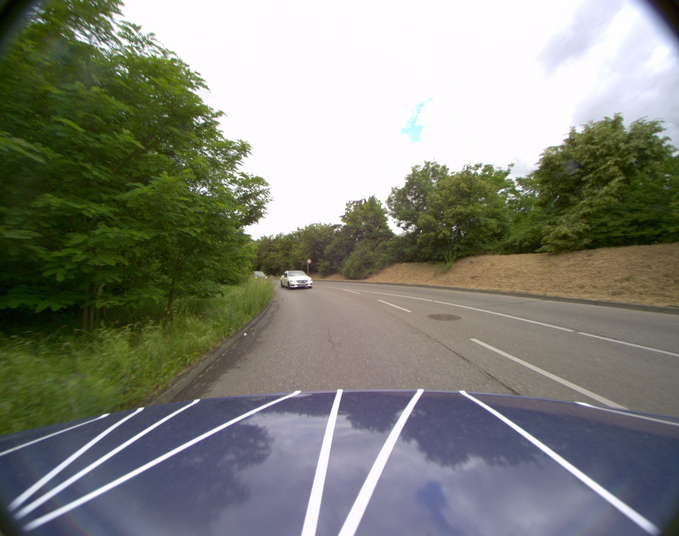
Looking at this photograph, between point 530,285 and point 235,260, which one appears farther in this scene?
point 235,260

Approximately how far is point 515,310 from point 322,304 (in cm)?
720

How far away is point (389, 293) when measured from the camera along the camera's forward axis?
43.3ft

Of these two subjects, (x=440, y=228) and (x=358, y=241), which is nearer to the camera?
(x=440, y=228)

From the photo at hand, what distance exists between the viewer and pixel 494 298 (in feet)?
34.1

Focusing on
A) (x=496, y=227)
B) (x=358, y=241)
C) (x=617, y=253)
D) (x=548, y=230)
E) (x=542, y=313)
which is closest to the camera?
(x=542, y=313)

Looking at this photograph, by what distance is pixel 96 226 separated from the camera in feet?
11.4

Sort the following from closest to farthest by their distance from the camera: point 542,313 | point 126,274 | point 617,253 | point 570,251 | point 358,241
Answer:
point 126,274, point 542,313, point 617,253, point 570,251, point 358,241

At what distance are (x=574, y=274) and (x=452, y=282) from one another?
226 inches

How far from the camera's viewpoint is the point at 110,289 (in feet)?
12.1

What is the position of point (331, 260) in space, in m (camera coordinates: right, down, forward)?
(-1.30, -1.38, 32.19)

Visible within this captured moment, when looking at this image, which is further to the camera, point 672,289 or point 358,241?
point 358,241

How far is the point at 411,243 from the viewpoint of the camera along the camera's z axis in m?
23.7

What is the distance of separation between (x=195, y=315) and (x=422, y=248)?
19.1m

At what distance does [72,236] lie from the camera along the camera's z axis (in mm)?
3541

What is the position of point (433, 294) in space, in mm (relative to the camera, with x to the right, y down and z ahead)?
(4712, 1227, 12161)

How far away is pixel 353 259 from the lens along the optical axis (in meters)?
25.0

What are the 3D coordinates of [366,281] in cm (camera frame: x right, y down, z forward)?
(228, 96, 2109)

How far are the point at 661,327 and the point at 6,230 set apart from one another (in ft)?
38.4

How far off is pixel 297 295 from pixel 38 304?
442 inches

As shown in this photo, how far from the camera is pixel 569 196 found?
1307cm

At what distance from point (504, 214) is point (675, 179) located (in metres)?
8.47

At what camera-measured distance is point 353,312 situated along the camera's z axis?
8.56 metres
